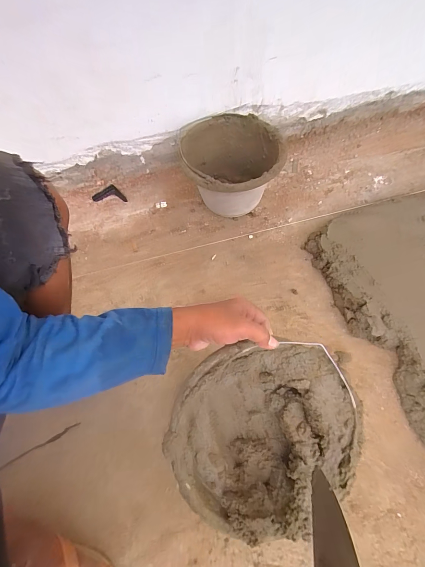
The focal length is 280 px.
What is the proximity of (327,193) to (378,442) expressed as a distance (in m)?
0.638

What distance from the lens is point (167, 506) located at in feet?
1.655

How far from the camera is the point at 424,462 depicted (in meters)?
0.497

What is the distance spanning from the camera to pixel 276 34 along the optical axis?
680 mm

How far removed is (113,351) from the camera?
12.31 inches

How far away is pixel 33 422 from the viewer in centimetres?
52.3

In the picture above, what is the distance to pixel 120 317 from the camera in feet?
1.070

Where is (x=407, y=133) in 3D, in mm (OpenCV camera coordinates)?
(658, -505, 939)

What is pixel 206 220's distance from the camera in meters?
0.805

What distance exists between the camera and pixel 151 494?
1.680 ft

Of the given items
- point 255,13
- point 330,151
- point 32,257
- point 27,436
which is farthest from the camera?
point 330,151

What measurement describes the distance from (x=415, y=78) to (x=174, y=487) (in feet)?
4.308

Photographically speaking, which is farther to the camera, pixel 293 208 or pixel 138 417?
pixel 293 208

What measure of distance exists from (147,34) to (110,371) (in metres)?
0.671

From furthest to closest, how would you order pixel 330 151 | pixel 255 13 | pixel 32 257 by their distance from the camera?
1. pixel 330 151
2. pixel 255 13
3. pixel 32 257

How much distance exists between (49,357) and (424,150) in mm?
1157

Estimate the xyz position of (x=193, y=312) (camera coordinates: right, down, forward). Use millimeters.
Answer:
(-22, 34, 336)

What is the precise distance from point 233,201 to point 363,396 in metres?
0.522

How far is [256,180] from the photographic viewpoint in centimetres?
63.0

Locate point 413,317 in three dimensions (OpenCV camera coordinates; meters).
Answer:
(0.438, 0.075, 0.610)

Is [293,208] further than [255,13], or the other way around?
[293,208]

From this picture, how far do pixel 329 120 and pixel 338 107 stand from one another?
4.5 centimetres

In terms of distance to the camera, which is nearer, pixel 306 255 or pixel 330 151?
pixel 306 255
